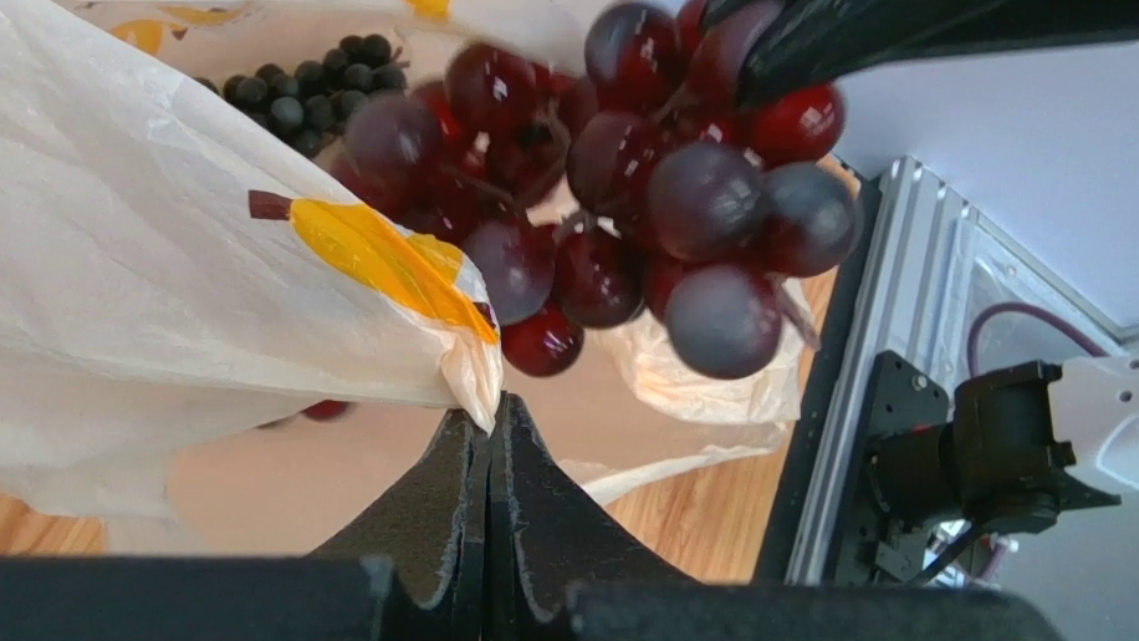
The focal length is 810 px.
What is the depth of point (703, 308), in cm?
14.1
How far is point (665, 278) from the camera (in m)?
0.152
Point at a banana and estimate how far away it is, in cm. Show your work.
Location: (408, 266)
Endpoints: (251, 191), (459, 291)
Size in pixels = sqrt((459 - 251)^2 + (291 - 191)^2) = 231 px
Real size: about 3.7 cm
Depth = focal length * real size / size in pixels = 810 * 3.7 / 231 = 13.0 cm
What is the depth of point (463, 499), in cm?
9.5
